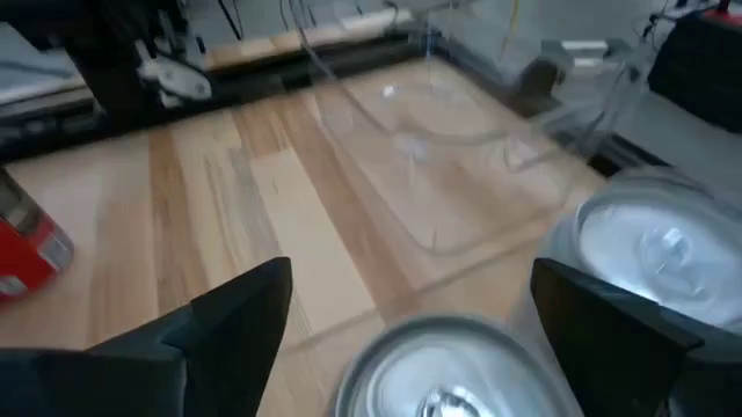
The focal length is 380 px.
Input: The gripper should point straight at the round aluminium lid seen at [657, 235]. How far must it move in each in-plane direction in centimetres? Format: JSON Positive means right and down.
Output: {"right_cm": 7.8, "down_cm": -0.8}
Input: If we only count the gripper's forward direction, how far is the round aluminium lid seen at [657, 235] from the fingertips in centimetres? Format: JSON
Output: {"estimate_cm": 1.1}
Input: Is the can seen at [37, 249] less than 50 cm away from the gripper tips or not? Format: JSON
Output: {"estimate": true}
